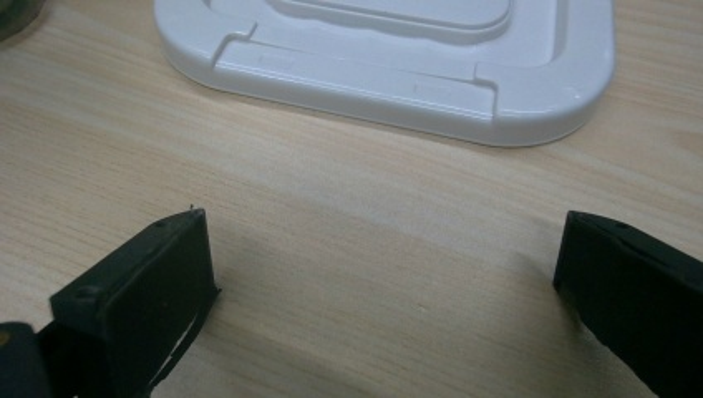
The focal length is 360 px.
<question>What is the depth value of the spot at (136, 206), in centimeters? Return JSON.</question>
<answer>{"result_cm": 10.8}</answer>
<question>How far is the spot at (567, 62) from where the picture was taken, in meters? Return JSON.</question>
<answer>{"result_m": 0.118}</answer>
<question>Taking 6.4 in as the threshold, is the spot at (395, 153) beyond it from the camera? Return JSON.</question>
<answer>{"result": false}</answer>
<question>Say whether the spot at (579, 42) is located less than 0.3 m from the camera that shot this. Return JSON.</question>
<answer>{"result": true}</answer>
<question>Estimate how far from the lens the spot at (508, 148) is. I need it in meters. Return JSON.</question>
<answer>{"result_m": 0.117}</answer>
